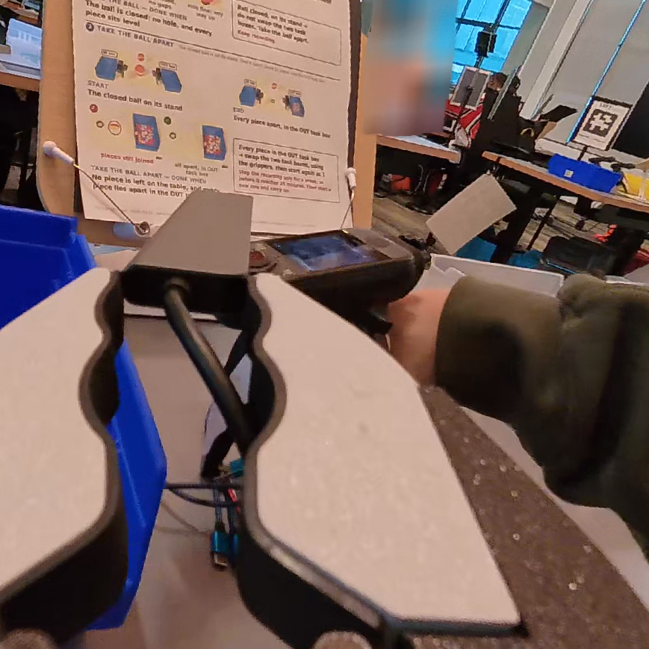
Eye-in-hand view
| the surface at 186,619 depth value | 0.287 metres. |
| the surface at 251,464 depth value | 0.080 metres. |
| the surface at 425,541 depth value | 0.074 metres. |
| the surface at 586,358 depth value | 0.293 metres. |
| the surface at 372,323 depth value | 0.314 metres. |
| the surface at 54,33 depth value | 0.413 metres. |
